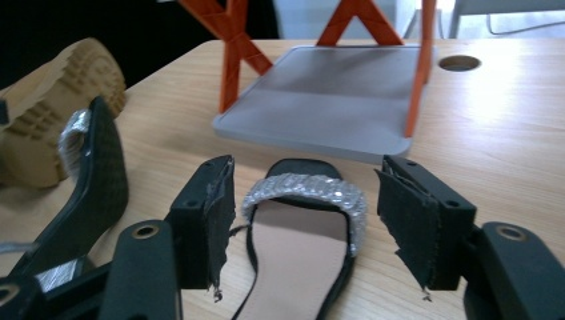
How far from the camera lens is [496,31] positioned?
1700 millimetres

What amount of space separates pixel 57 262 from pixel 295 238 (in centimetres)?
18.1

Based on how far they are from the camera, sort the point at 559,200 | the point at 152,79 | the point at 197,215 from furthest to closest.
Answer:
the point at 152,79, the point at 559,200, the point at 197,215

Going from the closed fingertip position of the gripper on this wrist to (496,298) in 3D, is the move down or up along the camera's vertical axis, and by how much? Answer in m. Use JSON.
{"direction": "down", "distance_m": 0.020}

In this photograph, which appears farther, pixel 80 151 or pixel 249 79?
pixel 249 79

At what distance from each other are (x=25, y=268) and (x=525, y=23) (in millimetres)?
2279

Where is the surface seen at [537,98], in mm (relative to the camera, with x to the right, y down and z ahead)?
(269, -65, 302)

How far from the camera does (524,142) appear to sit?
26.1 cm

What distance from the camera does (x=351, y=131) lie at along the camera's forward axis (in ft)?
1.011

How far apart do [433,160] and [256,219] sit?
6.69 inches

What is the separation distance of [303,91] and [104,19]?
777 millimetres

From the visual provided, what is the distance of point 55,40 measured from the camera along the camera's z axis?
30.33 inches

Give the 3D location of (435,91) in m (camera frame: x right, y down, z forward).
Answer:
(0.186, -0.082, 0.348)

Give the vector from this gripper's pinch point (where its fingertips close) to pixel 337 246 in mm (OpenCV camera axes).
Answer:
(30, 54, 90)

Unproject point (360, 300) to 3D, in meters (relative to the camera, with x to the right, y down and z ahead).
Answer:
(0.051, 0.092, 0.188)

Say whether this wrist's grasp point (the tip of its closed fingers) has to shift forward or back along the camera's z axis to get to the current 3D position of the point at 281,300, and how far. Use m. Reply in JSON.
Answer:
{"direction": "forward", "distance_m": 0.065}

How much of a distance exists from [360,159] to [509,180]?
12.0 centimetres

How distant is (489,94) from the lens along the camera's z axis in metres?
0.324

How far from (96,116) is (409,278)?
300 mm

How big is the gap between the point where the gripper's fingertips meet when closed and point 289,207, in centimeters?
13.0

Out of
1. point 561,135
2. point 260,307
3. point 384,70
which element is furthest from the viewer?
point 384,70

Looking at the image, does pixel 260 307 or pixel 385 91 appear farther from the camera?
pixel 385 91

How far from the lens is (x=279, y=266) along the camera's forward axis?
19.9 centimetres

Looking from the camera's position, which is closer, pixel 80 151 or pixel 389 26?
pixel 80 151

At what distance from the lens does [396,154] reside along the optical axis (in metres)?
0.265

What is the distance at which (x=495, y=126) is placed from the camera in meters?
0.284

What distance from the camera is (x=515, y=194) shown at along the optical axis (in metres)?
0.223
